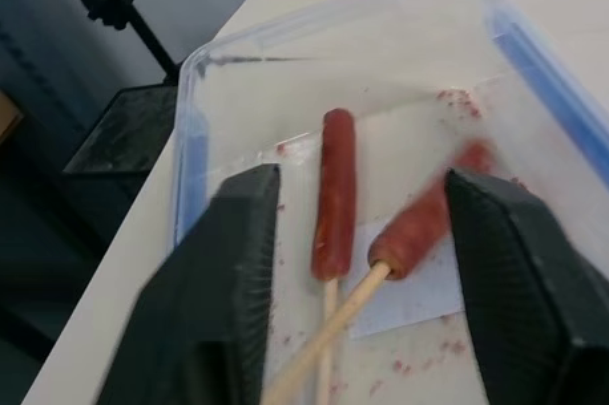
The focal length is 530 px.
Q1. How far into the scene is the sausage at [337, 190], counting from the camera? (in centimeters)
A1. 24.1 cm

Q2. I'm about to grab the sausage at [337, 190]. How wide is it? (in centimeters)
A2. 1.6 cm

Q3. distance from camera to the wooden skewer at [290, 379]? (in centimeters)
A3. 18.1 cm

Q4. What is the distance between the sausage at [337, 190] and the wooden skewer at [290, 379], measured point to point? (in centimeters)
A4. 8.7 cm

